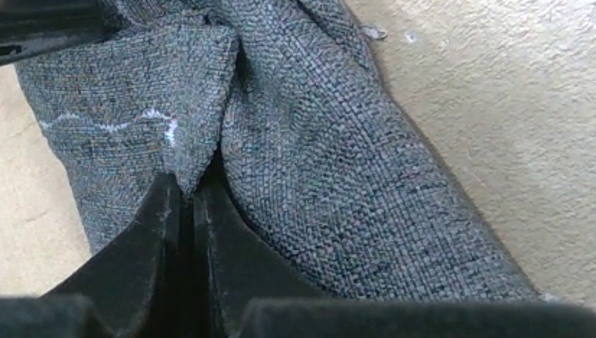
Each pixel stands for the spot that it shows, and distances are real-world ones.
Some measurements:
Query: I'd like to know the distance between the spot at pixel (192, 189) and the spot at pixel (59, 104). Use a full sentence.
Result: As the crow flies, the spot at pixel (192, 189) to the spot at pixel (59, 104) is 4.5 centimetres.
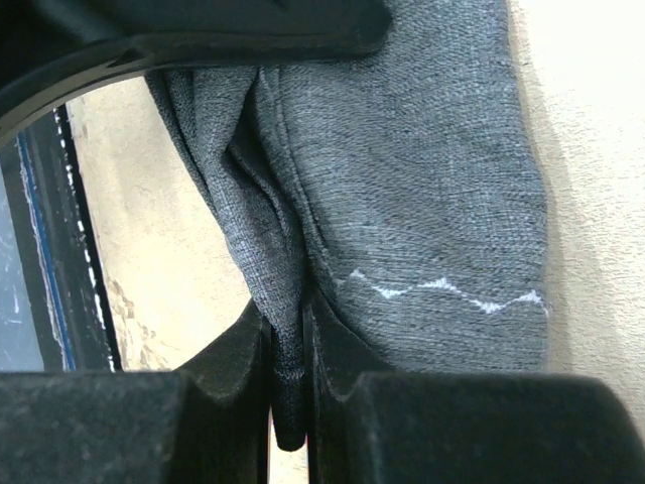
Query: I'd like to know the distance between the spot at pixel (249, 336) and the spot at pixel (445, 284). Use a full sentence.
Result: As the crow flies, the spot at pixel (249, 336) to the spot at pixel (445, 284) is 6.2 centimetres.
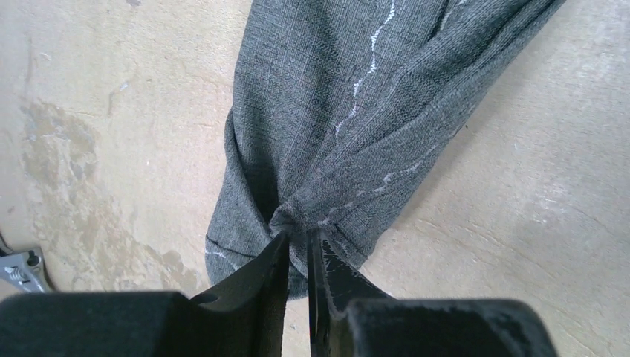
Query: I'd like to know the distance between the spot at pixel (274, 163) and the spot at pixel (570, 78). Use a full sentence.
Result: As the crow flies, the spot at pixel (274, 163) to the spot at pixel (570, 78) is 14.6 centimetres.
